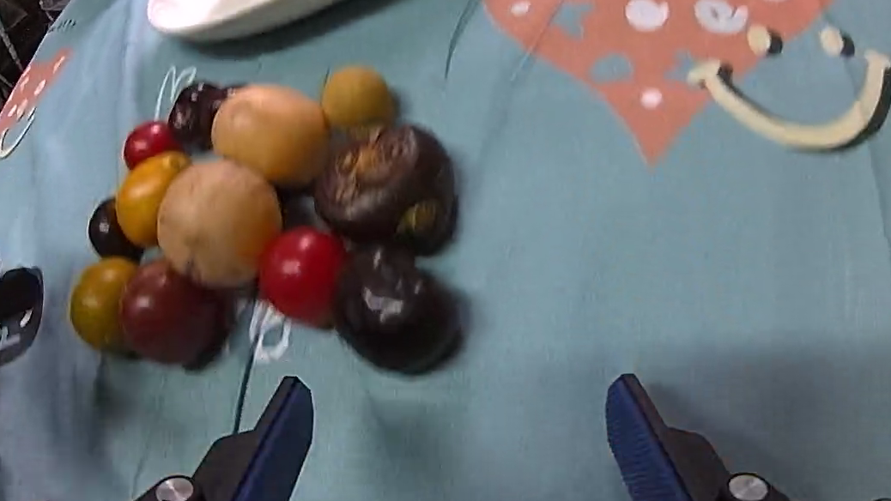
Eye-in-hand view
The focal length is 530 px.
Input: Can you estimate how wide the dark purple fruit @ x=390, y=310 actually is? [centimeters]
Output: Best guess: 3.6 centimeters.
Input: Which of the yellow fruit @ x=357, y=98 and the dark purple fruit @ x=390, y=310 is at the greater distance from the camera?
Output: It's the yellow fruit.
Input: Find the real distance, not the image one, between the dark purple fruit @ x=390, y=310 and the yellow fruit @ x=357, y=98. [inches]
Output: Around 3.3 inches.
